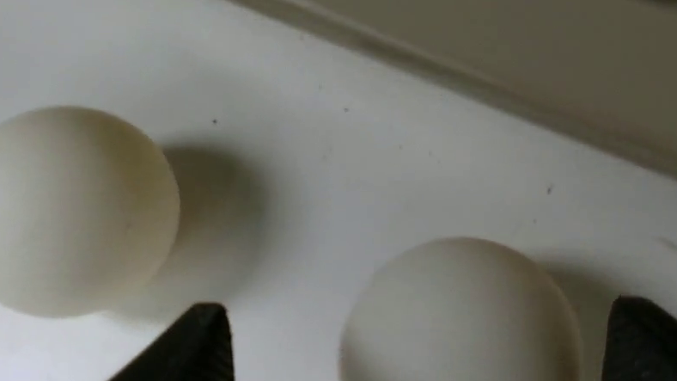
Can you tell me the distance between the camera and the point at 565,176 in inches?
6.22

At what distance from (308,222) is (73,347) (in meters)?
0.054

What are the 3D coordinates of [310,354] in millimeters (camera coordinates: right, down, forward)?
(-5, 32, 157)

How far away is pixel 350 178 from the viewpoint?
16.6 centimetres

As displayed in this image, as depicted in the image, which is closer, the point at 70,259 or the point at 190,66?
the point at 70,259

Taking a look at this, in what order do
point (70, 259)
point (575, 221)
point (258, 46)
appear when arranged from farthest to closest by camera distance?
point (258, 46) → point (575, 221) → point (70, 259)

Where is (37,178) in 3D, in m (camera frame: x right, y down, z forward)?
(-0.050, -0.002, 0.135)

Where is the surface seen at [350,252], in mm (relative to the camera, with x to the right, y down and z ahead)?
(2, 13, 161)

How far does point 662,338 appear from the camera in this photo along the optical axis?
0.098m

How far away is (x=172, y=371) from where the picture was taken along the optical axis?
0.096 meters

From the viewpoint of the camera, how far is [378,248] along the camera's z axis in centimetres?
16.0

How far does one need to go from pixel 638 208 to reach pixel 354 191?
0.058 m

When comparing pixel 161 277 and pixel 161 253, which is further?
pixel 161 277

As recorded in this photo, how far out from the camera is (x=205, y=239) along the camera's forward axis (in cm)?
16.8

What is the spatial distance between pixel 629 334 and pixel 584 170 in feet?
0.198

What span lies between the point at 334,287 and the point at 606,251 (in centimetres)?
5.5

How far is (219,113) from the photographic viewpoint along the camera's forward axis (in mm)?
176

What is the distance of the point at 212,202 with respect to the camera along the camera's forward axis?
17.0cm

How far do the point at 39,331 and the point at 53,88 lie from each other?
0.056 meters

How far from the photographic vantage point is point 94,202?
5.31 inches

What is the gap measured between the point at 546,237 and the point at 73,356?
0.099m

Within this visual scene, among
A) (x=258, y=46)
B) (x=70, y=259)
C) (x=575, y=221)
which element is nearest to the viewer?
(x=70, y=259)
